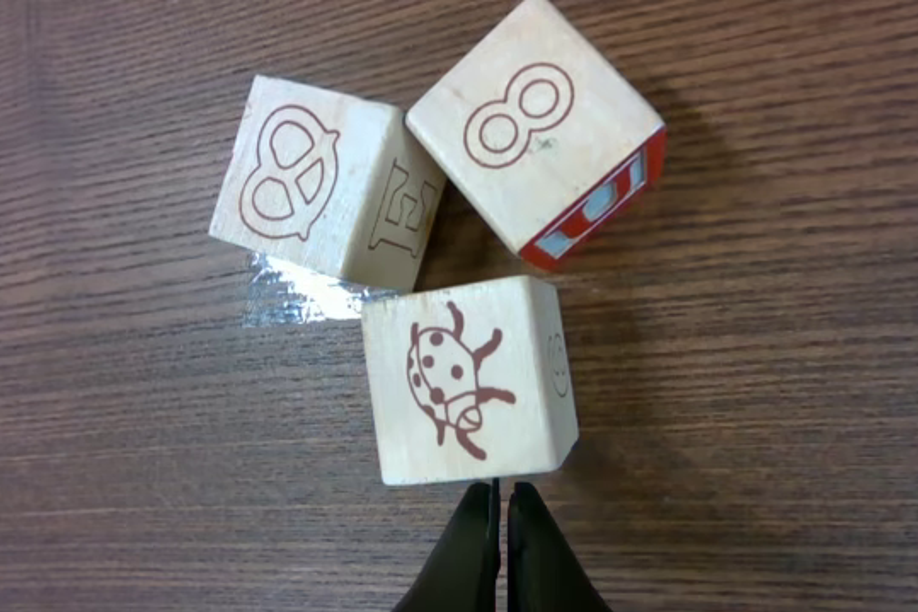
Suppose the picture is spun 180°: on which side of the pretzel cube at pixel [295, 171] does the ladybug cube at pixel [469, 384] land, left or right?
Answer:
left
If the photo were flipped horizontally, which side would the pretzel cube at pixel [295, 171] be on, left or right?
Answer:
right
